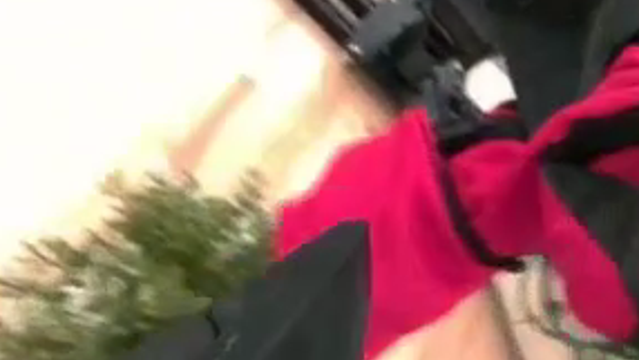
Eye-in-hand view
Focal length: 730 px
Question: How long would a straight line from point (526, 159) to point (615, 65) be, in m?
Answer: ~0.062 m

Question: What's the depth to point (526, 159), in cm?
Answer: ~19.7 cm

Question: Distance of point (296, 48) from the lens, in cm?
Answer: ~71.9 cm

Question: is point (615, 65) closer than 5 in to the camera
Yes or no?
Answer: no

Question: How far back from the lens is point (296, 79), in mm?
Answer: ~703 mm

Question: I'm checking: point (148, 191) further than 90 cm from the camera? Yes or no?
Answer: no

